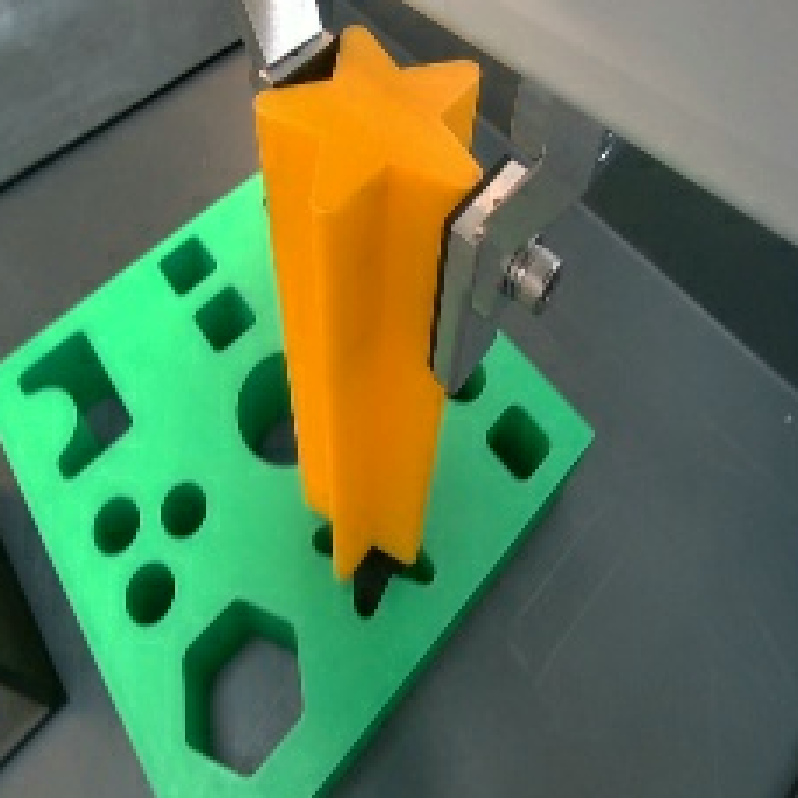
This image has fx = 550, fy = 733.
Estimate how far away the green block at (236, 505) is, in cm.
26.6
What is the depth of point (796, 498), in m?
0.319
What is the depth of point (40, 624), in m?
0.289
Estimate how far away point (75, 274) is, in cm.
38.7
